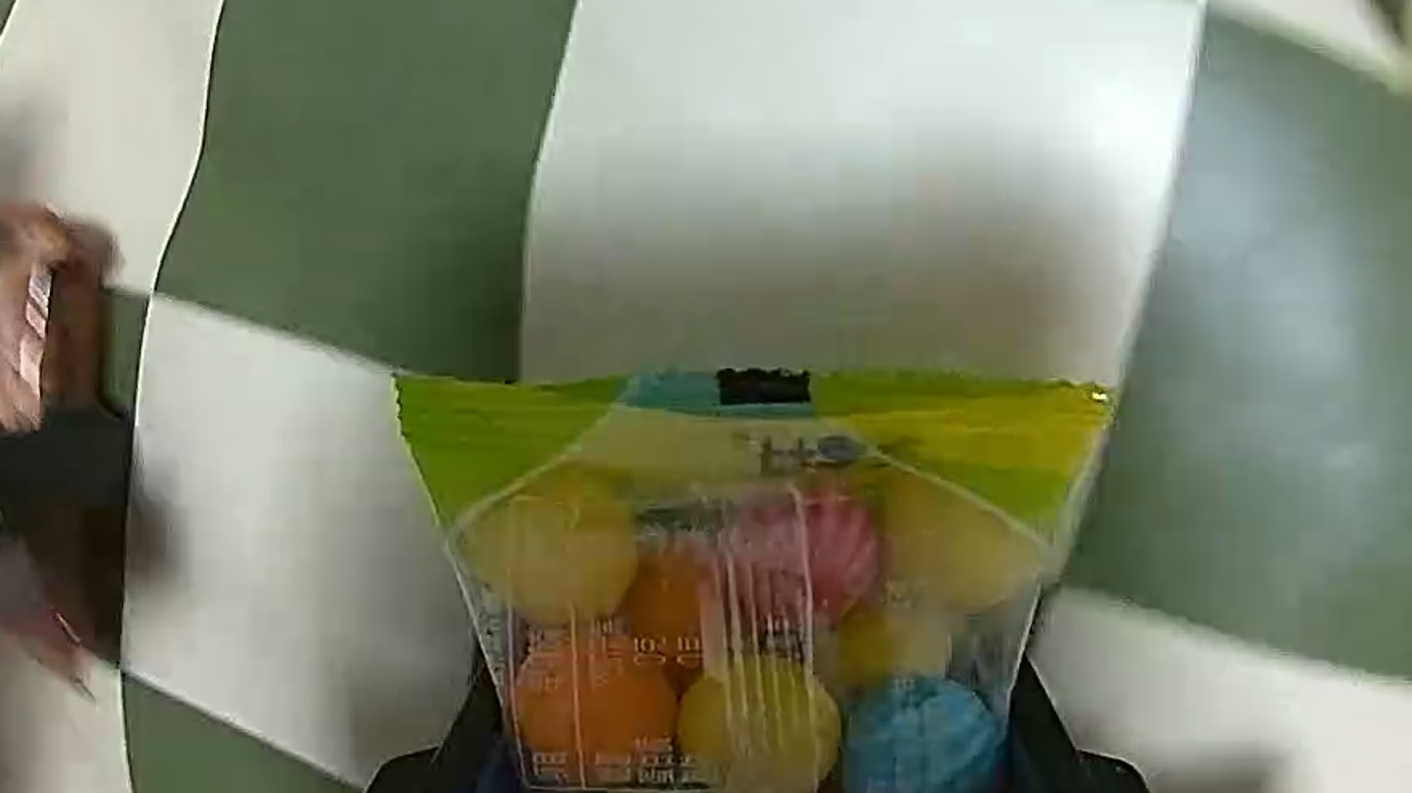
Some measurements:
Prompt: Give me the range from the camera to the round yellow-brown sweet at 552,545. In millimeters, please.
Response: About 96 millimeters

